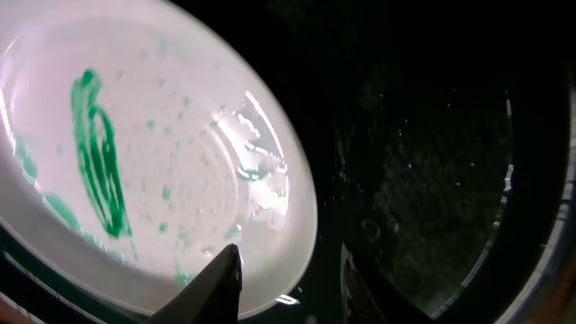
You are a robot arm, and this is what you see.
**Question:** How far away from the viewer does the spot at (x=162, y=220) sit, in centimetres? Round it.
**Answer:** 16 centimetres

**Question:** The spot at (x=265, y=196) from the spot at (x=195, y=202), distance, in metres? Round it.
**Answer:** 0.04 metres

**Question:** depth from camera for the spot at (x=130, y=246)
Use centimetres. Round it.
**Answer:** 18 centimetres

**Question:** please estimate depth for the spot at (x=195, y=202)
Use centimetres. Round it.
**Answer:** 15 centimetres

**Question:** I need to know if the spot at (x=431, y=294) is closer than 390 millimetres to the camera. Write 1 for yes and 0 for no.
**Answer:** 1

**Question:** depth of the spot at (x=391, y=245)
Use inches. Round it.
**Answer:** 6 inches

